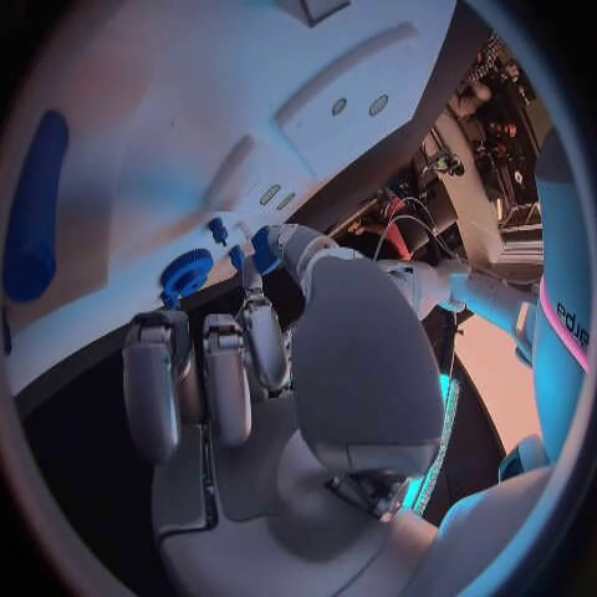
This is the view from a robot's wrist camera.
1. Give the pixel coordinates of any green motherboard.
not in view
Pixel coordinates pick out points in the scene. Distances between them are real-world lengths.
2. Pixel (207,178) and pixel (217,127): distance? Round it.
roughly 0.03 meters
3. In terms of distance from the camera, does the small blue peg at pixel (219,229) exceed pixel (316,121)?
yes
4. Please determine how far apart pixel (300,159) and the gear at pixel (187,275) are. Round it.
roughly 0.14 meters
